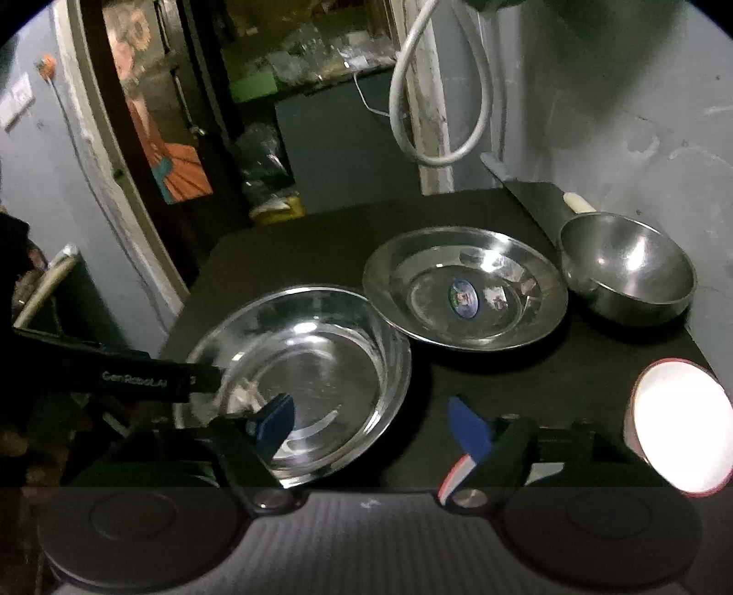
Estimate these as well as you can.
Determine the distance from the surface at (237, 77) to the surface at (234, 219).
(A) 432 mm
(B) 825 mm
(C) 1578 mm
B

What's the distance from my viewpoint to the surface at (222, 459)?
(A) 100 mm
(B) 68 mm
B

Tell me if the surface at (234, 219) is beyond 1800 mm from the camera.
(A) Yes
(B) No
B

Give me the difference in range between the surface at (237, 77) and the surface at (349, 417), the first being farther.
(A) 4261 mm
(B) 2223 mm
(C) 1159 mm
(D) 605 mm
C

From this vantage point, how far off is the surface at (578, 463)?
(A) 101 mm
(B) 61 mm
B

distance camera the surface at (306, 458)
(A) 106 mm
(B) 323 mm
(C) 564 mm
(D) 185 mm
D

